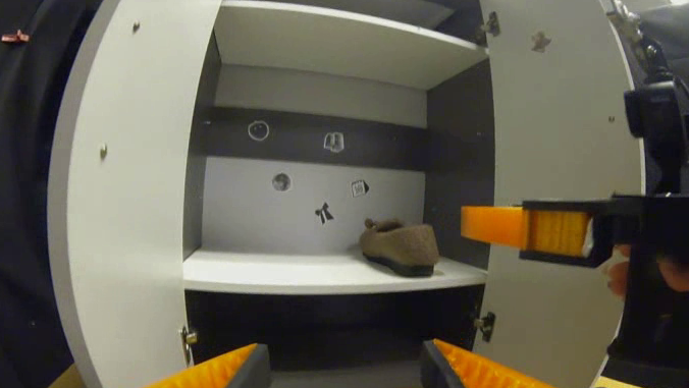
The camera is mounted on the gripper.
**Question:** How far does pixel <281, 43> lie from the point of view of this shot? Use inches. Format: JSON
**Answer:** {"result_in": 22.1}

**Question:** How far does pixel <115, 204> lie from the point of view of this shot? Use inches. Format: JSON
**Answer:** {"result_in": 7.5}

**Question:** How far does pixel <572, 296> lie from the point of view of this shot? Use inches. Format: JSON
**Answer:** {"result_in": 12.8}

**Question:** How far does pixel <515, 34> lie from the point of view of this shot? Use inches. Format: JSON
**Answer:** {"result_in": 17.3}

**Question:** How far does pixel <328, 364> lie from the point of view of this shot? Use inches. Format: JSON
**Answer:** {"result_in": 19.6}

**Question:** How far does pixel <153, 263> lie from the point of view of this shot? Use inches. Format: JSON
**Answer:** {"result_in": 10.7}

